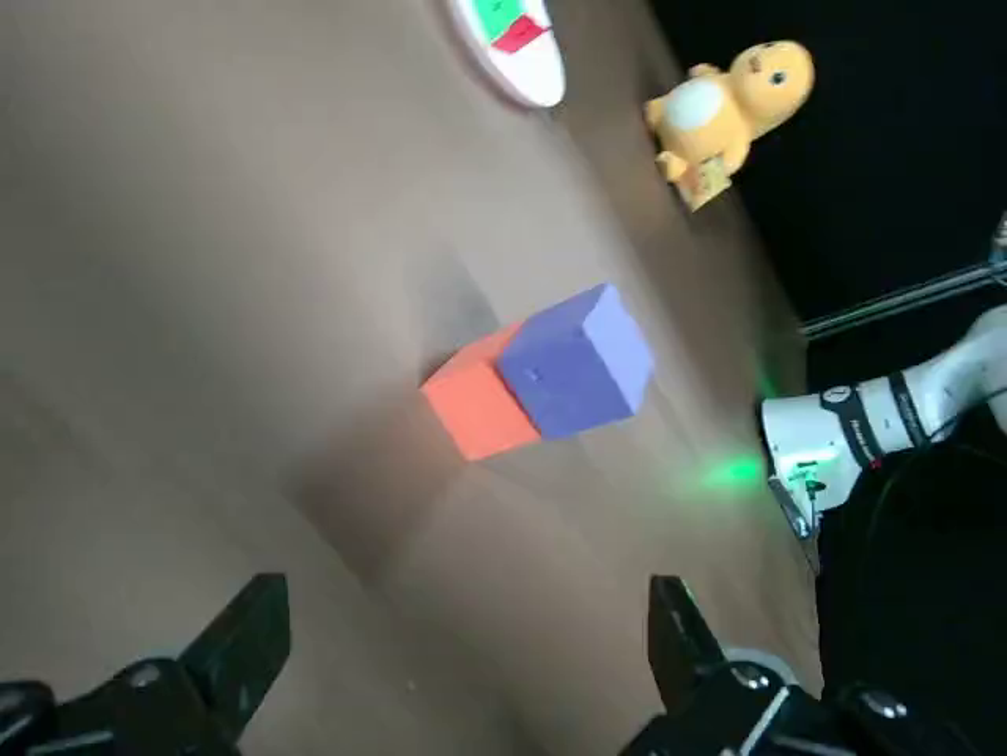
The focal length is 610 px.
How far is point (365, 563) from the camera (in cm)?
31.4
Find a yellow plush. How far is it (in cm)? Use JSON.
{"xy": [708, 122], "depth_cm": 90.2}
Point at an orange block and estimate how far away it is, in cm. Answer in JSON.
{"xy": [480, 413], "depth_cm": 37.6}
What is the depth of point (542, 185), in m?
0.609
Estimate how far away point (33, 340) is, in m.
0.227
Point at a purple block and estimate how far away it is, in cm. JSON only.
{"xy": [575, 366], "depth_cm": 33.0}
